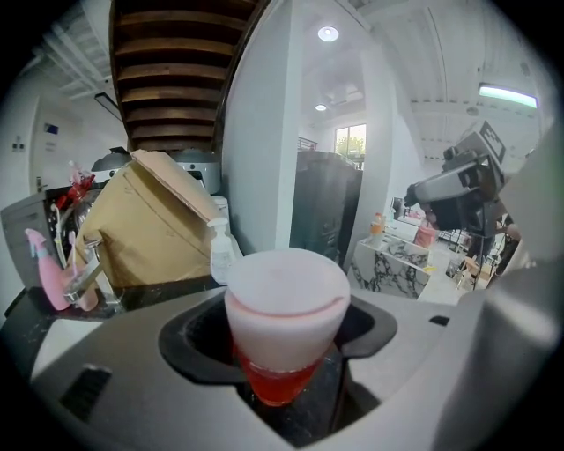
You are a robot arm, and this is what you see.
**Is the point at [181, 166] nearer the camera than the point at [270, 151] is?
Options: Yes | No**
No

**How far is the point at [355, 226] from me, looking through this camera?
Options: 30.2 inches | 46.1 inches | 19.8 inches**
46.1 inches

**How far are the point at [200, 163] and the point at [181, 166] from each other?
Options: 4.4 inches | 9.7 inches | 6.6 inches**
6.6 inches

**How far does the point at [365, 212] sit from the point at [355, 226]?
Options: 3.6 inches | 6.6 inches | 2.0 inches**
6.6 inches

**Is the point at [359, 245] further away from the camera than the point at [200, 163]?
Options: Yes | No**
No

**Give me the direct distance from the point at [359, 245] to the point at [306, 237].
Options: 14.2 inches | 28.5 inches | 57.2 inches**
14.2 inches

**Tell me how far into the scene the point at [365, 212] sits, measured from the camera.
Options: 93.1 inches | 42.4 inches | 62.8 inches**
42.4 inches

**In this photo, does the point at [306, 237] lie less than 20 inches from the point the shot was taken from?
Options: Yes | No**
No

